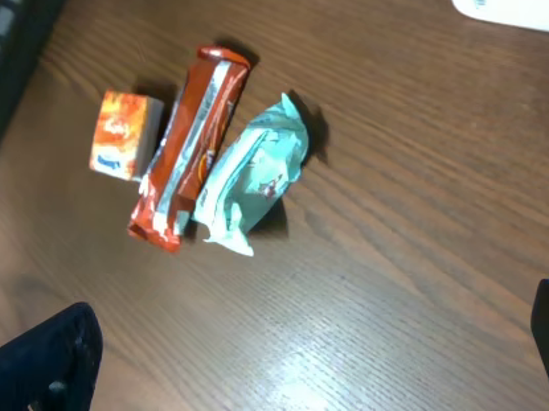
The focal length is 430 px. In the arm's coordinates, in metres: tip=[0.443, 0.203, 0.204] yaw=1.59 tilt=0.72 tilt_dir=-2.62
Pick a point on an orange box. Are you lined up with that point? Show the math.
Orange box: pixel (131, 111)
Where the gripper would land if it went straight down: (427, 280)
Error right in the picture ≈ -0.233 m
Error up in the picture ≈ 0.134 m
Picture right, in the arm's axes = (cos(yaw), sin(yaw)) = (cos(1.59), sin(1.59)) = (-0.019, 1.000)
Picture up, in the arm's axes = (-sin(yaw), cos(yaw)) = (-1.000, -0.019)
Move = error right × picture right + error up × picture up = -0.233 × (-0.019, 1.000) + 0.134 × (-1.000, -0.019) = (-0.130, -0.236) m
Goal = tip + move = (0.443, 0.203) + (-0.130, -0.236) = (0.313, -0.033) m
Length of the move = √((-0.130)² + (-0.236)²) = 0.269 m
Lined up (within 0.02 m)? 0.269 ≥ 0.02, so no
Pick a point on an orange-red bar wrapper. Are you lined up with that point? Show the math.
Orange-red bar wrapper: pixel (184, 157)
Where the gripper would land if it went straight down: (427, 280)
Error right in the picture ≈ -0.180 m
Error up in the picture ≈ 0.090 m
Picture right, in the arm's axes = (cos(yaw), sin(yaw)) = (cos(1.59), sin(1.59)) = (-0.019, 1.000)
Picture up, in the arm's axes = (-sin(yaw), cos(yaw)) = (-1.000, -0.019)
Move = error right × picture right + error up × picture up = -0.180 × (-0.019, 1.000) + 0.090 × (-1.000, -0.019) = (-0.087, -0.182) m
Goal = tip + move = (0.443, 0.203) + (-0.087, -0.182) = (0.356, 0.021) m
Length of the move = √((-0.087)² + (-0.182)²) = 0.202 m
Lined up (within 0.02 m)? 0.202 ≥ 0.02, so no
